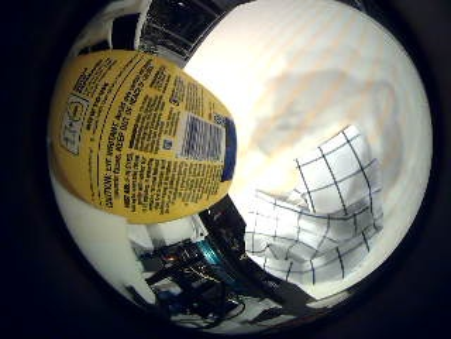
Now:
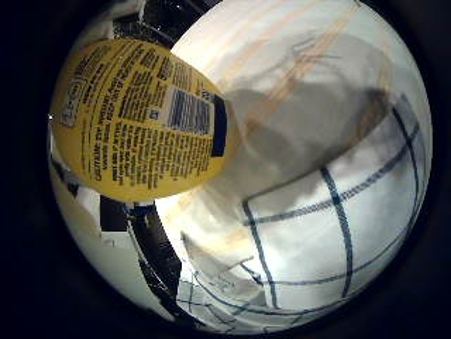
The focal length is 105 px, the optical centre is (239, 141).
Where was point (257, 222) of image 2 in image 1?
[301, 167]
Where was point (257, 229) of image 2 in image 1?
[301, 169]
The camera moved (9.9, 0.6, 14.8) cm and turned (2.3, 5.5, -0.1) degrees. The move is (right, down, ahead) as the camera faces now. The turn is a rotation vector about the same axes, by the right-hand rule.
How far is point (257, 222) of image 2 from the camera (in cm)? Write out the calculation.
Same point in image 1: (301, 167)
Lens distortion: too large to triangulate
Depth ≈ 6.3 cm
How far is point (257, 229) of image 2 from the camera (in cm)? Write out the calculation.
Same point in image 1: (301, 169)
Lens distortion: too large to triangulate
Depth ≈ 6.1 cm
